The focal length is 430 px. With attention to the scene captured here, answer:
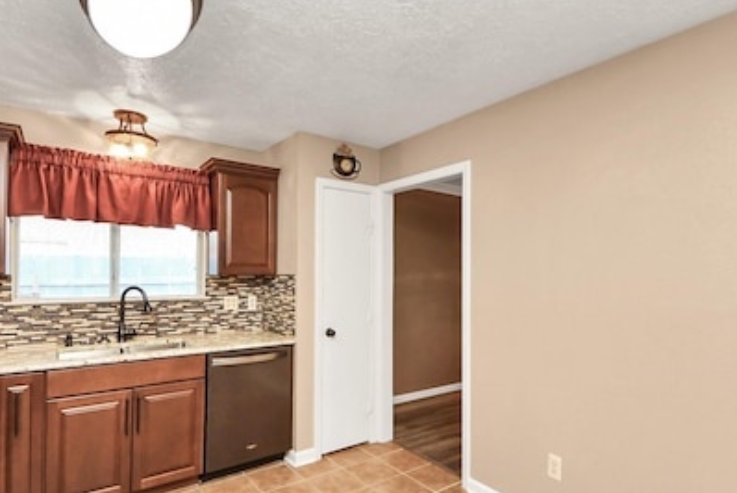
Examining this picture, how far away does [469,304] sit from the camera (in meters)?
2.74

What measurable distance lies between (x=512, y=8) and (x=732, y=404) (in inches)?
69.7

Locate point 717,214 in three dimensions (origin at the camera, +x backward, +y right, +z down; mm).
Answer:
(-1795, 1384, -122)

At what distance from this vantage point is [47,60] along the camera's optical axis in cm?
202

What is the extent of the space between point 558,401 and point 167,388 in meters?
2.23

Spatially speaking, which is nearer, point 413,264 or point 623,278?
point 623,278

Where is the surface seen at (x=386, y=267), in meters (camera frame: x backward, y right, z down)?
(-3.44, 0.12, 0.18)

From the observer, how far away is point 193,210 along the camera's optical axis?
3112 mm

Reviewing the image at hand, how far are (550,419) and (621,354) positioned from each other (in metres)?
0.53

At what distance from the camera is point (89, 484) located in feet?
7.24

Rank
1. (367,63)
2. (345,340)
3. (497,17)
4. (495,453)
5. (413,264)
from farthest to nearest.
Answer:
(413,264)
(345,340)
(495,453)
(367,63)
(497,17)

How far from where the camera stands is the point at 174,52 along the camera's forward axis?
199cm

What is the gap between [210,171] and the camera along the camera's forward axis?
10.1 feet

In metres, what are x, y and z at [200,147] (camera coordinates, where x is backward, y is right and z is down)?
(-3.26, -1.31, -0.75)

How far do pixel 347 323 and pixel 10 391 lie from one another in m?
2.06

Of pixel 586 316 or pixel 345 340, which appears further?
pixel 345 340

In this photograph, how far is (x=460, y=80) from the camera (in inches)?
92.3

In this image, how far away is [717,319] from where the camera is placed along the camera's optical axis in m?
1.77

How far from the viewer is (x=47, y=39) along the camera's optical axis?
6.08 ft

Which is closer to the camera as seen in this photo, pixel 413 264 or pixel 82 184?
pixel 82 184

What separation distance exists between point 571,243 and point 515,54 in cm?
97

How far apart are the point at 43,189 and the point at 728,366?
363 centimetres

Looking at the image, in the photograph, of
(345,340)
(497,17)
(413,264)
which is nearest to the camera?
(497,17)
